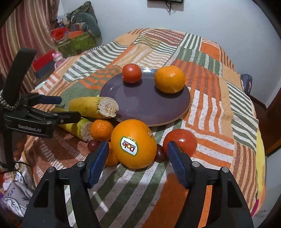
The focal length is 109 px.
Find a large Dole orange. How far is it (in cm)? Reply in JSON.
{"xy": [134, 143], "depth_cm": 10.4}
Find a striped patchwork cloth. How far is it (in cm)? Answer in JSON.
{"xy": [219, 105], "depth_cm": 20.4}
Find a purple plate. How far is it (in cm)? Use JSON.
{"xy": [145, 105], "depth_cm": 21.2}
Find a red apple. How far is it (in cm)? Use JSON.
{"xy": [131, 72], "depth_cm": 23.0}
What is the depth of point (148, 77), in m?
0.27
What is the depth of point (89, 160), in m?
0.07
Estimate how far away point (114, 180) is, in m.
0.12
